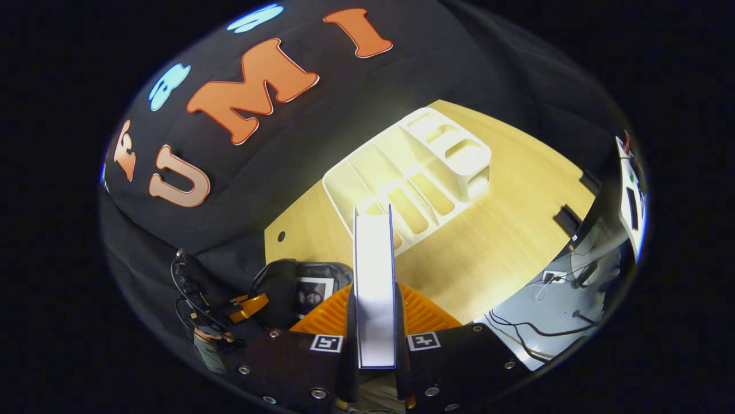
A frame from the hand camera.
**Question:** What is the distance between the camera and point (397, 247)?
**Answer:** From the lens, point (397, 247) is about 443 millimeters away.

**Question:** Of point (399, 233) and point (480, 181), which one is farther from the camera?
**Answer:** Comparing point (480, 181) with point (399, 233), the object at greater depth is point (399, 233).

**Question:** Does point (355, 125) fall at a range of less than 1300 millimeters from the camera?
**Answer:** Yes.

**Question:** Is the separation between point (482, 288) and the camera under 200 millimeters?
**Answer:** No.

**Question:** Depth estimate for point (264, 281), please.
**Answer:** The camera sees point (264, 281) at a depth of 339 millimeters.

**Question:** What's the range from the camera to point (441, 141)?
**Answer:** The camera's distance to point (441, 141) comes out to 337 millimeters.

**Question:** How far off is point (480, 181) from point (397, 247)?
**Answer:** The estimated distance from point (480, 181) to point (397, 247) is 264 millimeters.

